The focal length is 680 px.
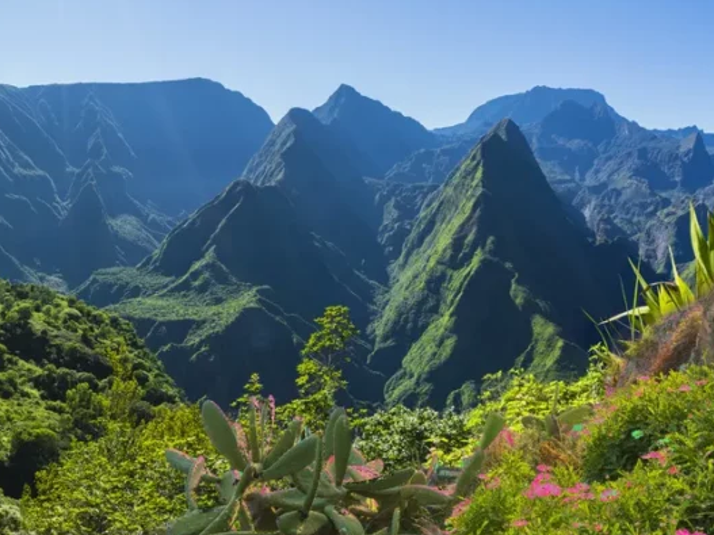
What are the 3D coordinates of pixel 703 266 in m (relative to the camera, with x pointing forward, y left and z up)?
(7.69, -3.58, 0.02)

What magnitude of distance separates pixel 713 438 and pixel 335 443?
2.57m

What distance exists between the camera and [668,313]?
7.50m

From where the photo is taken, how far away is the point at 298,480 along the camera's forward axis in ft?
16.8

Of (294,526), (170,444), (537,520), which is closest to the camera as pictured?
(537,520)

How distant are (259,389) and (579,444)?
217 inches

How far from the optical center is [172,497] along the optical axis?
8193mm

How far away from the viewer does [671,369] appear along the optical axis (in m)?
6.59

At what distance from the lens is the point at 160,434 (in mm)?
15416

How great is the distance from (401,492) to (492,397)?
6.79m

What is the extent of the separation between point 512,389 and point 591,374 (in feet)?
3.43

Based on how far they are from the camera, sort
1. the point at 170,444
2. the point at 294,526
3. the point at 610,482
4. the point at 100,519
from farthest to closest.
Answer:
the point at 170,444, the point at 100,519, the point at 294,526, the point at 610,482

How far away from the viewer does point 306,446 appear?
16.2 feet

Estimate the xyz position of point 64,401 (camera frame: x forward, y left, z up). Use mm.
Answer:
(73718, 33439, -15288)

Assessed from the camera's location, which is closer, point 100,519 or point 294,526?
point 294,526

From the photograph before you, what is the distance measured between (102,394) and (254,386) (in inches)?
2572

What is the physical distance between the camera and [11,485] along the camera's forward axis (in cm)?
5155

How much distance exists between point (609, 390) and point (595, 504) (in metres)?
3.53

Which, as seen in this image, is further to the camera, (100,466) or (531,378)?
(100,466)

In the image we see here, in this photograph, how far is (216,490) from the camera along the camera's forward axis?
6.90 meters

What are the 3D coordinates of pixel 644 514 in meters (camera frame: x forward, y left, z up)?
(3.19, -1.23, -1.07)

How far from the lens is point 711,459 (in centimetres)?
358

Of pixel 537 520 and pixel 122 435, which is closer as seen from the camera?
pixel 537 520
